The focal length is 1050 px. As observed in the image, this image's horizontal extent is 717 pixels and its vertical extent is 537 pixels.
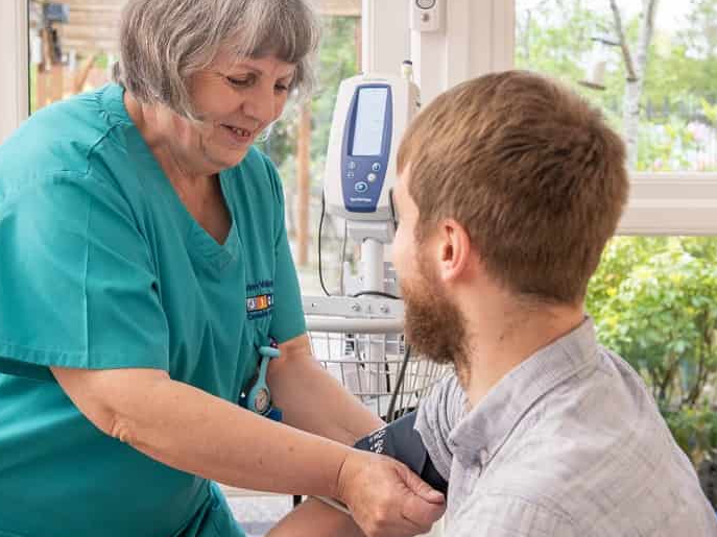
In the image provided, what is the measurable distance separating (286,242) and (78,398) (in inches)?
19.2

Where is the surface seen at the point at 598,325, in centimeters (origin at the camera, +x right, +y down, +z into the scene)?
(62, 15, 273)

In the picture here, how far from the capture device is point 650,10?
2662 millimetres

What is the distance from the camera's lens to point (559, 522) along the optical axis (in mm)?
853

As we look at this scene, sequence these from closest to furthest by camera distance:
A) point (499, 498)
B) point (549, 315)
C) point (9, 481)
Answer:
point (499, 498), point (549, 315), point (9, 481)

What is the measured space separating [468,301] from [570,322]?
10 cm

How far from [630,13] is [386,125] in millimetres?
1049

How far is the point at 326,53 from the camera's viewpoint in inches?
106

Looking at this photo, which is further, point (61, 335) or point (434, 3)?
point (434, 3)

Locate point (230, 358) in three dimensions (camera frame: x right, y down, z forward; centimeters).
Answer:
(-17, 12, 139)

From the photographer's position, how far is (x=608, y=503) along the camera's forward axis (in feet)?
2.86

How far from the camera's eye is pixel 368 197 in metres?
1.89

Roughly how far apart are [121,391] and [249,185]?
447 mm

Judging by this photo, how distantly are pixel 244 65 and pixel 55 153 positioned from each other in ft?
0.86

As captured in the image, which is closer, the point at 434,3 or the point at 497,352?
the point at 497,352

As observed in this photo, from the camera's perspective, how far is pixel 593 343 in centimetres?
101

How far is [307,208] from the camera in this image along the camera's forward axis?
2.74m

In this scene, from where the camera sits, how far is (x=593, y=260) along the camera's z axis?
1.02 meters

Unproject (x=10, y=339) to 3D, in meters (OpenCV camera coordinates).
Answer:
(-0.38, 0.08, 1.13)

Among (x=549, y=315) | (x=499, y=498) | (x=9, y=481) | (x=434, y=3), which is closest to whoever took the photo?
(x=499, y=498)

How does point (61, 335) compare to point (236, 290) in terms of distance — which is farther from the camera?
point (236, 290)

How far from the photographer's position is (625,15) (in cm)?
267

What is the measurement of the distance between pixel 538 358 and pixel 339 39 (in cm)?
183
